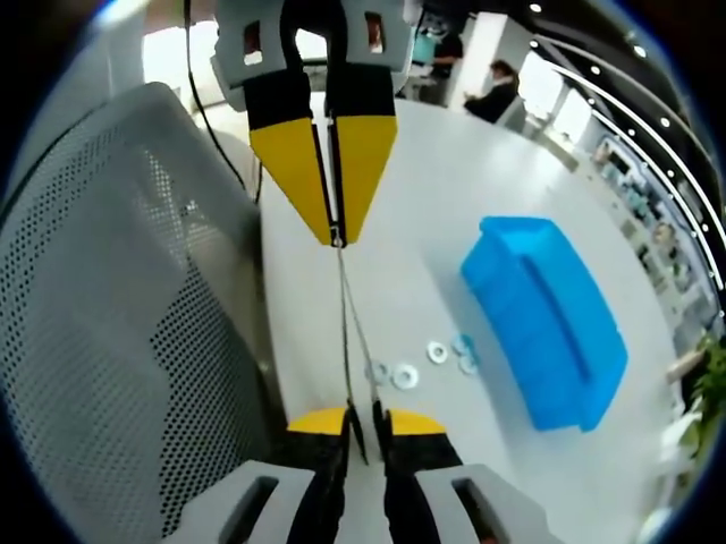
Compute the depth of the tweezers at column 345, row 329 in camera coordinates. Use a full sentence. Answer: The estimated depth of the tweezers at column 345, row 329 from the camera is 152 mm.
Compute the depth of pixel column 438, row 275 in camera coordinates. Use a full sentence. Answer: The z-distance from the camera to pixel column 438, row 275 is 190 mm.
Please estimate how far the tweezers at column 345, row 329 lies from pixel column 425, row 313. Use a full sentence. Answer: Measured in 3D, the distance from the tweezers at column 345, row 329 to pixel column 425, row 313 is 60 mm.
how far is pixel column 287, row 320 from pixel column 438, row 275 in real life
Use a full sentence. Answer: Pixel column 438, row 275 and pixel column 287, row 320 are 121 mm apart.
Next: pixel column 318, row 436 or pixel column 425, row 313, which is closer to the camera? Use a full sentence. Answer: In the comparison between pixel column 318, row 436 and pixel column 425, row 313, the closer to the camera is pixel column 318, row 436.
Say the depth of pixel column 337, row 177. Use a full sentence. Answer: The camera is separated from pixel column 337, row 177 by 78 mm.
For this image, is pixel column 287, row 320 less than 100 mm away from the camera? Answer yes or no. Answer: No
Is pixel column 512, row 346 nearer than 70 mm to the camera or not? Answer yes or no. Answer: No
